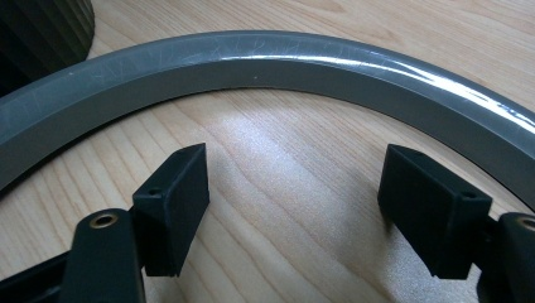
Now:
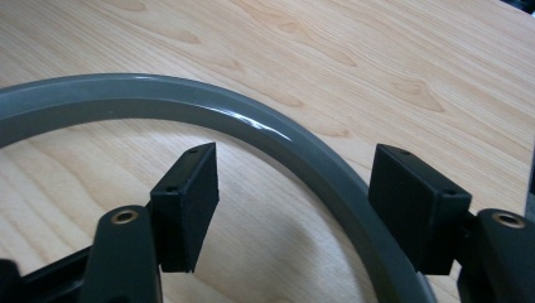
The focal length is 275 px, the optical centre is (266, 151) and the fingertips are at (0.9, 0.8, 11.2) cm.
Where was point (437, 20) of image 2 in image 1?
out of view
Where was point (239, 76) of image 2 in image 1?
[395, 48]
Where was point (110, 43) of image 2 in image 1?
[249, 11]
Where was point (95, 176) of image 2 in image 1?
[244, 148]
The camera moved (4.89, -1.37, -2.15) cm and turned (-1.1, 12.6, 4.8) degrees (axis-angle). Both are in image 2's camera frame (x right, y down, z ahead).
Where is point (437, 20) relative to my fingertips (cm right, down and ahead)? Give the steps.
Same point in image 1: out of view, so can't triangulate
Estimated depth ≈ 24.1 cm
Right of the camera ≈ 15.2 cm
Down from the camera ≈ -11.6 cm
From the fingertips = (right, down, depth) - fingertips = (15.2, -11.6, 24.1) - (0.9, 0.8, 11.2) = (14.3, -12.4, 12.9) cm
Between the fingers? no
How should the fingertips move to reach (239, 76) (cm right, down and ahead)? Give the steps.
Same point in image 1: (395, 48)
Lens distortion: small
Corrected for the turn = (395, 48) rotated by (1.1, -12.6, -4.8) degrees = (319, 42)
Shift in x = 319 - 239 = 80 px
Pixels from centre = 319 - 266 = 53 px
Depth = (focal length · move right - pixels from centre · move ahead) / shift = (275 · 4.89 - 53 · (-2.15)) / 80 = (1344.75 - (-113.95)) / 80 = 1458.7 / 80 = 18.2 cm
Right of the camera = (x - centre x) · depth / focal length = (239 - 266) · 18.2 / 275 = -1.8 cm
Down from the camera = (y - centre y) · depth / focal length = (76 - 151) · 18.2 / 275 = -5.0 cm
From the fingertips = (right, down, depth) - fingertips = (-1.8, -5.0, 18.2) - (0.9, 0.8, 11.2) = (-2.7, -5.8, 7.0) cm
Between the fingers? no
